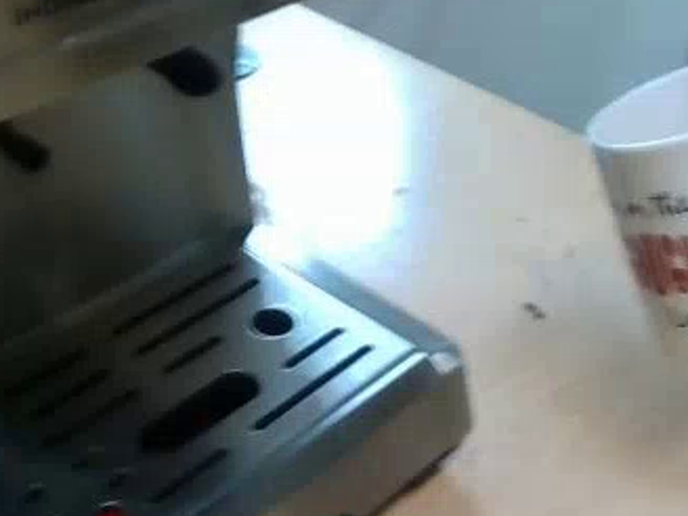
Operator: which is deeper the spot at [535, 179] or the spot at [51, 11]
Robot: spot at [535, 179]
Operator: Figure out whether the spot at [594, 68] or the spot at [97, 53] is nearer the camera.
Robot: spot at [97, 53]
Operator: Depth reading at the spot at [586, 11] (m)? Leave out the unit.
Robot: 1.560
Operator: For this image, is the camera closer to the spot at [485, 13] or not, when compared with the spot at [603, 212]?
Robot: no
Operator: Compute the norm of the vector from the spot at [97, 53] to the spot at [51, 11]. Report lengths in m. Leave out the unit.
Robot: 0.018
